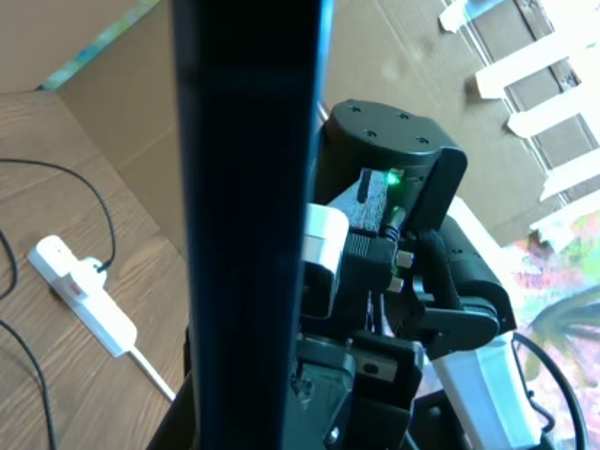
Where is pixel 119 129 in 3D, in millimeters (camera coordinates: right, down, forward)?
(-387, -205, 973)

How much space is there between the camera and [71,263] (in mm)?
668

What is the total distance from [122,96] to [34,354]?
1.942 feet

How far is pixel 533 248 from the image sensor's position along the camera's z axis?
1.06 m

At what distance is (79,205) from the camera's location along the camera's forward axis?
31.74 inches

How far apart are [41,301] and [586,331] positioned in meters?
1.11

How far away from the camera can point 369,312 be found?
0.694ft

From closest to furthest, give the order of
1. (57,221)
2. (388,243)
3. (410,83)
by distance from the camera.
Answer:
(388,243) → (57,221) → (410,83)

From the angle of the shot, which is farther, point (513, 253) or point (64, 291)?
point (513, 253)

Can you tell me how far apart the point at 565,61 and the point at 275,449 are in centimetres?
109.2

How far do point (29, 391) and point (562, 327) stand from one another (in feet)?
3.51

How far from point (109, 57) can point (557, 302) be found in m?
1.09

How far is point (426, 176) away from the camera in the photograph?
25.0 centimetres

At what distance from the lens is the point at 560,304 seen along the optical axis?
3.601 feet

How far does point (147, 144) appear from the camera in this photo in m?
0.98

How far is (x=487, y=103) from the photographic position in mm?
979

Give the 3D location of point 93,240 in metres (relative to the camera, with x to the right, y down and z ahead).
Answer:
(-0.362, 0.027, 0.791)

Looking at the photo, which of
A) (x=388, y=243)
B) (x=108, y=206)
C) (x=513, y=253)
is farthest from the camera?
(x=513, y=253)

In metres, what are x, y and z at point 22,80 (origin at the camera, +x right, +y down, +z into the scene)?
(-0.493, -0.258, 0.782)

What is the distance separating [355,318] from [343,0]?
0.85m

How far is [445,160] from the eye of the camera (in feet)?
0.82

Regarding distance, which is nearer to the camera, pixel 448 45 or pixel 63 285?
pixel 63 285

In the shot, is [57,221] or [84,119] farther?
[84,119]
